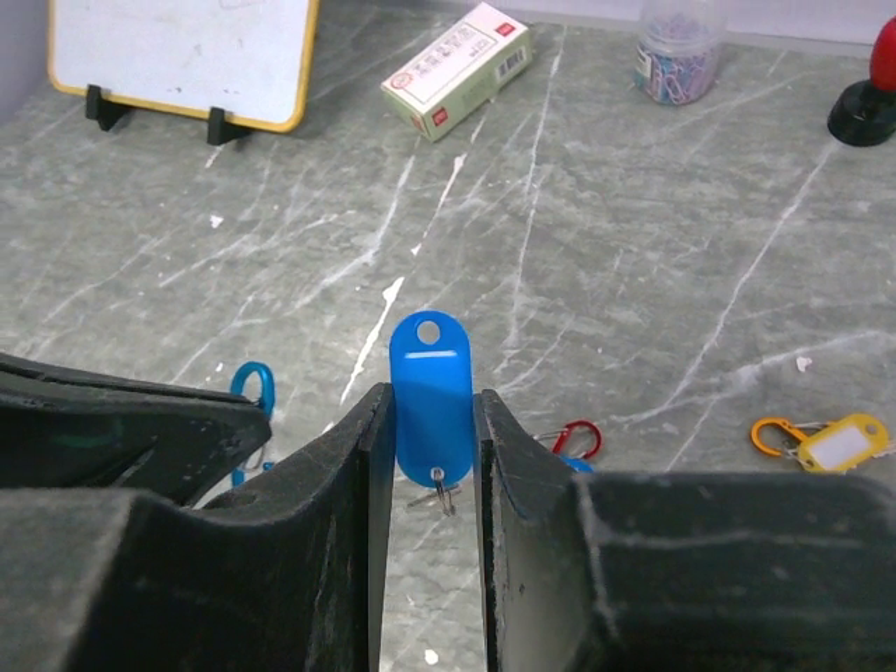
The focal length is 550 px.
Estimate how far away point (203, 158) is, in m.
0.49
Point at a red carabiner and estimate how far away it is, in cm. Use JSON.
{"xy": [574, 426], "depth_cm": 32.4}
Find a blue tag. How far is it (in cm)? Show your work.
Location: (430, 367)
Edges: (426, 311), (438, 467)
Apparent size = √((438 - 426)² + (467 - 311)²) = 156 px
Physical size ≈ 4.3 cm
Distance from the camera = focal length · physical size / apparent size = 550 · 4.3 / 156 = 15.2 cm
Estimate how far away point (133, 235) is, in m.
0.47
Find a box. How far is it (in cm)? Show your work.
Location: (483, 49)
Edges: (438, 40), (486, 99)
Apparent size = √((486 - 438)² + (99 - 40)²) = 76 px
Physical size ≈ 6.0 cm
Distance from the camera = focal length · physical size / apparent size = 550 · 6.0 / 76 = 43.4 cm
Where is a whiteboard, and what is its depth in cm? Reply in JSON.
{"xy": [182, 56], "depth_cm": 47.3}
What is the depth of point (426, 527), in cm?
32.0
